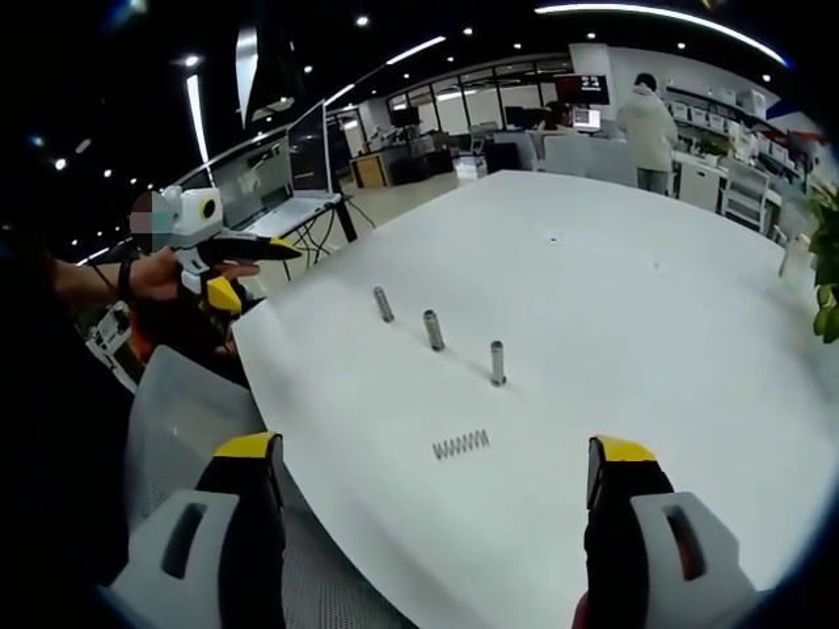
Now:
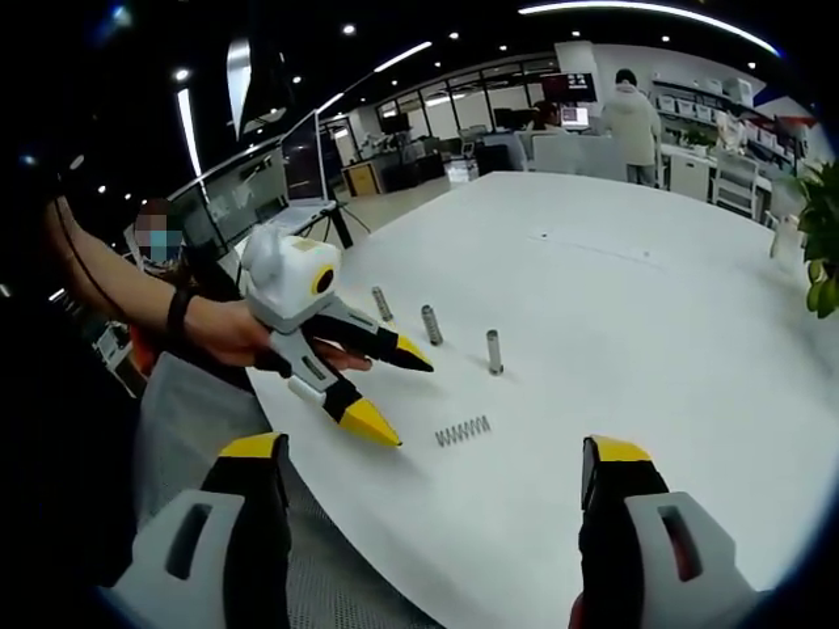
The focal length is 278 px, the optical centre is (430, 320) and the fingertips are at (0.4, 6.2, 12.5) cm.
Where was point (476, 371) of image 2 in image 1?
[478, 381]
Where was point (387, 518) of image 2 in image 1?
[383, 525]
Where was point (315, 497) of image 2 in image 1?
[308, 503]
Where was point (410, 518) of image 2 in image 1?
[405, 530]
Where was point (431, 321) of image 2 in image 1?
[434, 327]
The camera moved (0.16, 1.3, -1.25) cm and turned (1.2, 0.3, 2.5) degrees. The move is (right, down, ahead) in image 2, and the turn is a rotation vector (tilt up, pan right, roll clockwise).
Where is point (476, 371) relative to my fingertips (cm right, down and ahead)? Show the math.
Same point in image 1: (478, 381)
Lens distortion: small
Without the rotation = (478, 381) rotated by (-1.2, -0.3, -2.5) degrees = (479, 385)
Parallax in y = 385 − 371 = 14 px
Pixels from centre = 385 − 320 = 65 px
Depth = (focal length × move down − pixels from centre × move ahead) ÷ parallax = (278 × 1.3 − 65 × (-1.25)) ÷ 14 = (361.4 − (-81.25)) ÷ 14 = 442.65 ÷ 14 = 31.6 cm
Right of the camera = (x − centre x) × depth ÷ focal length = (476 − 430) × 31.6 ÷ 278 = 5.2 cm
Down from the camera = (y − centre y) × depth ÷ focal length = (371 − 320) × 31.6 ÷ 278 = 5.8 cm
Offset = (right, down, depth) − fingertips = (5.2, 5.8, 31.6) − (0.4, 6.2, 12.5) = (4.8, -0.4, 19.1) cm
Is that point where the fingertips would close? no
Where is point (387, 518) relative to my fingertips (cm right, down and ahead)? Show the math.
Same point in image 1: (383, 525)
Lens distortion: too large to triangulate
Depth by eye ≈ 20.2 cm
Right of the camera ≈ -3.9 cm
Down from the camera ≈ 17.8 cm
Offset = (right, down, depth) − fingertips = (-3.9, 17.8, 20.2) − (0.4, 6.2, 12.5) = (-4.3, 11.6, 7.7) cm
Is that point where the fingertips would close? no
